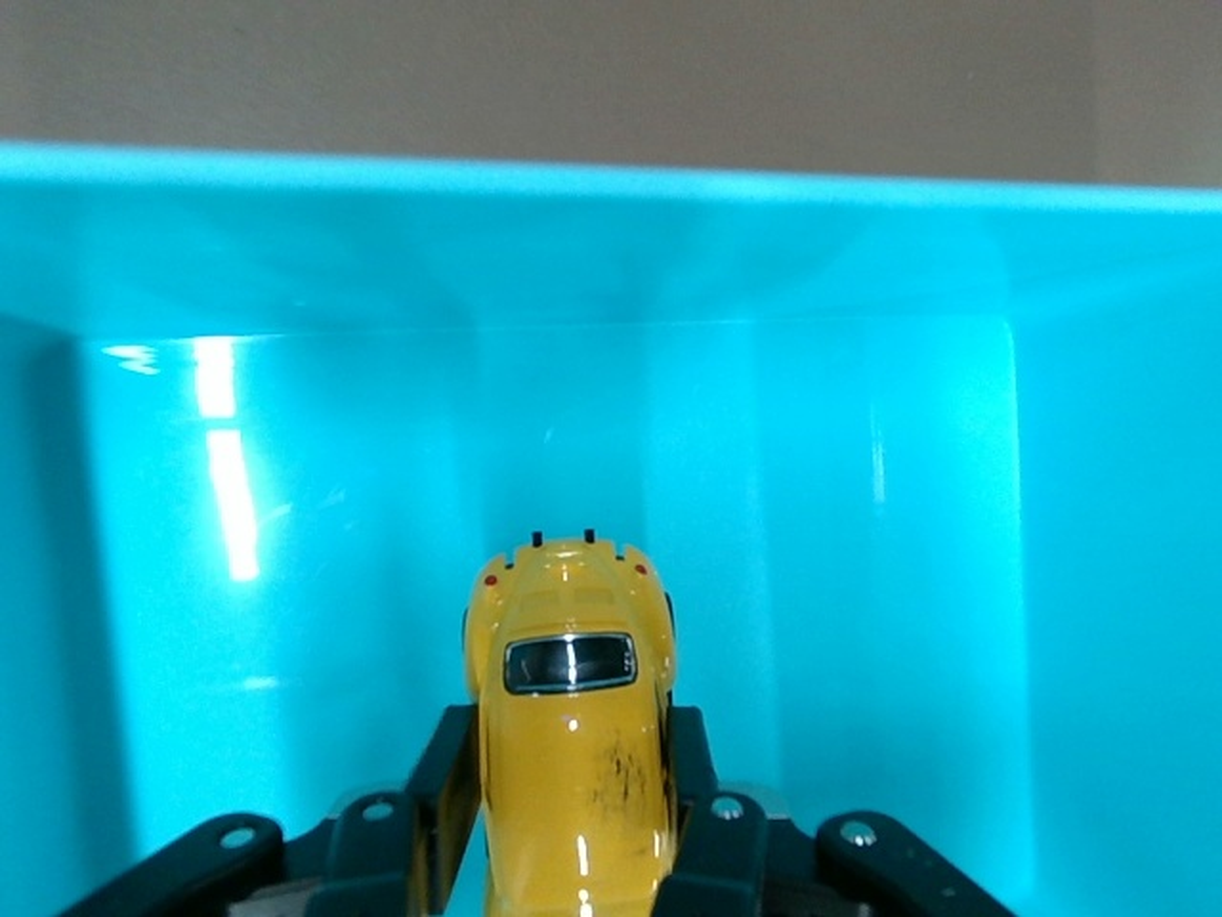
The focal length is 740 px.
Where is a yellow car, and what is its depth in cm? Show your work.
Location: (569, 629)
Edge pixels: (480, 724), (663, 724)
Span in the image = 663 − 480 = 183 px
Real span ≈ 3.6 cm
Distance from the camera = focal length × real span / span in the image = 740 × 3.6 / 183 = 14.6 cm
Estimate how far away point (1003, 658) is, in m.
0.268
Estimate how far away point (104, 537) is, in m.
0.178
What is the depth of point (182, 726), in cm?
18.7
